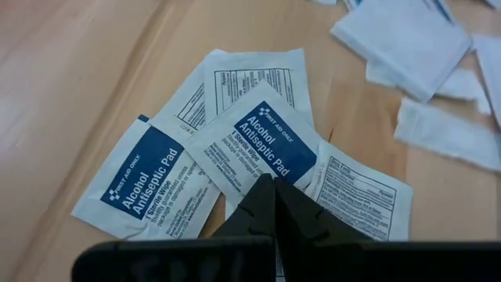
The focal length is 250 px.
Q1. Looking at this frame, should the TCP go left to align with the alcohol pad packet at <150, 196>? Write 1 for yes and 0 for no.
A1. 1

